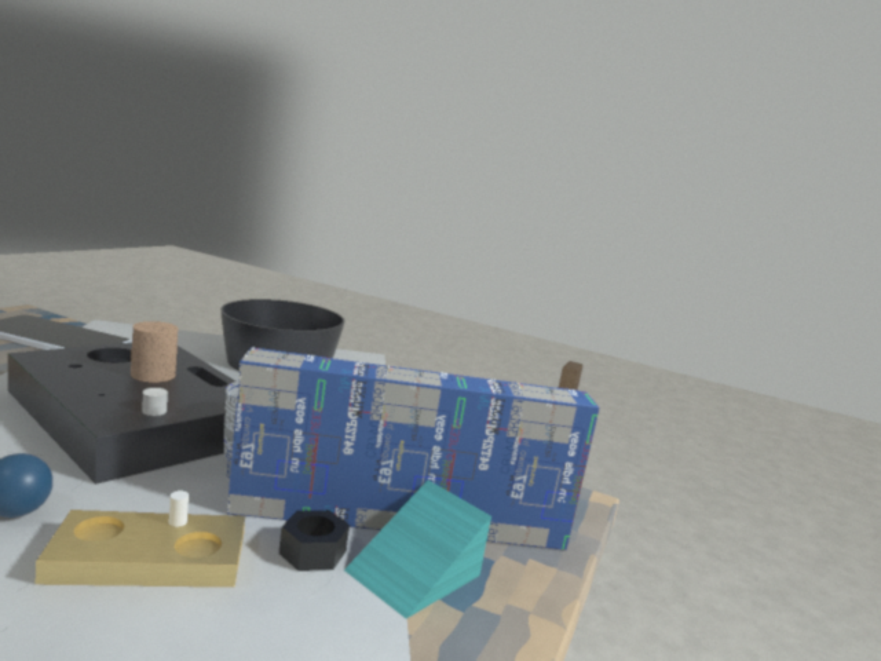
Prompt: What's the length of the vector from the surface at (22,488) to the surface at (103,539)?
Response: 6.2 cm

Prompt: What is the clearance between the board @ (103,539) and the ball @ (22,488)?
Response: 2.1 cm

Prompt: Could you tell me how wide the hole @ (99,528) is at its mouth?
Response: 2.7 cm

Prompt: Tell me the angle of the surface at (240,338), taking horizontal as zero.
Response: 80°

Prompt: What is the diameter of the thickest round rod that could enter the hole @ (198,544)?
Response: 2.7 cm

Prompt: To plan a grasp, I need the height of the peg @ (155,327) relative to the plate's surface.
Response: 4.5 cm

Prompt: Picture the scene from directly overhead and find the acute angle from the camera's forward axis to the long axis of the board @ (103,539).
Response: 77°

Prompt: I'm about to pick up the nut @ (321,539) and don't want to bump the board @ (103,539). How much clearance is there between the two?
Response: 2.3 cm

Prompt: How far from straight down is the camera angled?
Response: 76°

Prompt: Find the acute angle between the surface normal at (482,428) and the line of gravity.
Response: 90°

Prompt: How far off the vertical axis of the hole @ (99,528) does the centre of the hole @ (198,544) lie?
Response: 6.0 cm

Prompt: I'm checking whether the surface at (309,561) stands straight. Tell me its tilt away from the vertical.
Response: 0°

